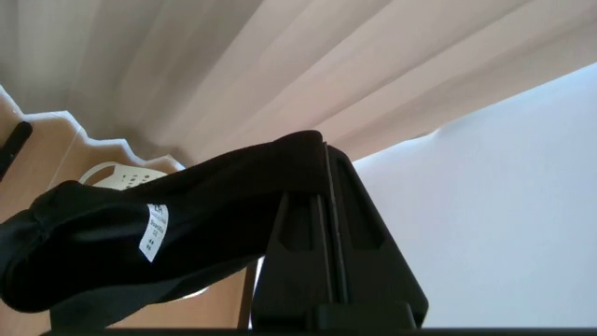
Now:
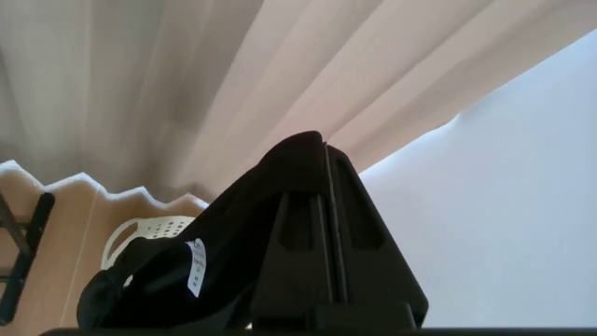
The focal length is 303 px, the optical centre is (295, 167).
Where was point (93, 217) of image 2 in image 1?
[68, 158]
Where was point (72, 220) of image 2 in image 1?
[45, 156]
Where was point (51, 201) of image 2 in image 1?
[28, 131]
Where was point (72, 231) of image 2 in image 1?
[43, 167]
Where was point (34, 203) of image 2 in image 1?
[10, 128]
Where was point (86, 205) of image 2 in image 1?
[63, 144]
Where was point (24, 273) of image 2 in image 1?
out of view
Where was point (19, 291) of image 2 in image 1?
out of view
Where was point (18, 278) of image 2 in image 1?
out of view
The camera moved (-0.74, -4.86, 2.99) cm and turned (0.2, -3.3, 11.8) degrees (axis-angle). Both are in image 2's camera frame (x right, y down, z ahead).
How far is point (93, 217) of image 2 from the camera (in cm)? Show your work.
Same point in image 1: (68, 158)
Lens distortion: small
With the camera's turn undone = (68, 158) rotated by (-0.2, 3.3, -11.8) degrees = (97, 202)
Shift in y = 202 - 217 = -15 px
Pixels from centre = 202 - 167 = 35 px
Depth = (focal length * move down - pixels from centre * move ahead) / shift = (303 * (-4.86) - 35 * 2.99) / (-15) = (-1472.58 - 104.65) / (-15) = -1577.23 / (-15) = 105.1 cm
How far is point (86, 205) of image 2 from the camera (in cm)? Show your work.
Same point in image 1: (63, 144)
Lens distortion: small
With the camera's turn undone = (63, 144) rotated by (-0.2, 3.3, -11.8) degrees = (90, 190)
Shift in y = 190 - 205 = -15 px
Pixels from centre = 190 - 167 = 23 px
Depth = (focal length * move down - pixels from centre * move ahead) / shift = (303 * (-4.86) - 23 * 2.99) / (-15) = (-1472.58 - 68.77) / (-15) = -1541.35 / (-15) = 102.8 cm
